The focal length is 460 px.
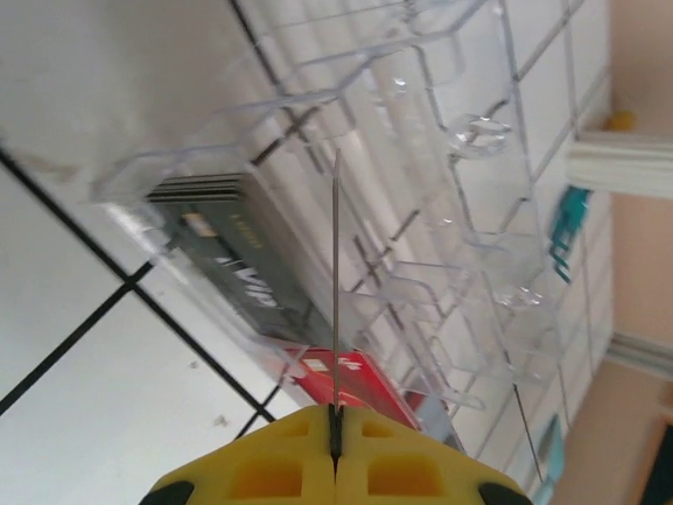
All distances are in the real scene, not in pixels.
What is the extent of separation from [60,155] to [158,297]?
62mm

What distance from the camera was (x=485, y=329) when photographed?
0.410 m

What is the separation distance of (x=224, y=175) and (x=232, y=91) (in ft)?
0.205

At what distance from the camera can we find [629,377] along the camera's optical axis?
0.808 m

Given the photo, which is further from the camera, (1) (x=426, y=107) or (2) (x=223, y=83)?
(1) (x=426, y=107)

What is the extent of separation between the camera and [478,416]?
44.3 cm

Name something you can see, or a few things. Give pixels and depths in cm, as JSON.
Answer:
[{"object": "dark grey card", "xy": [244, 260], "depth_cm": 16.2}]

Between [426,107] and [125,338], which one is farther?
[426,107]

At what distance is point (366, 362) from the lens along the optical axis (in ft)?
0.650

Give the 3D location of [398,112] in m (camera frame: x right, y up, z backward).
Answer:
(0.035, 0.079, -0.262)

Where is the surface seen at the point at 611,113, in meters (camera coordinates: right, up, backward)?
(0.320, 0.161, -0.540)

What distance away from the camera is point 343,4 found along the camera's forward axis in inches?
8.55

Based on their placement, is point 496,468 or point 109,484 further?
point 496,468

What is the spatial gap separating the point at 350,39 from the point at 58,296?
171mm

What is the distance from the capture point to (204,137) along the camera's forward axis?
180 mm

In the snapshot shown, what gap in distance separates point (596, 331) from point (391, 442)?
2.489 ft

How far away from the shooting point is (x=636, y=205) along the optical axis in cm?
62.3

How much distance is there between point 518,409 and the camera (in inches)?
20.57
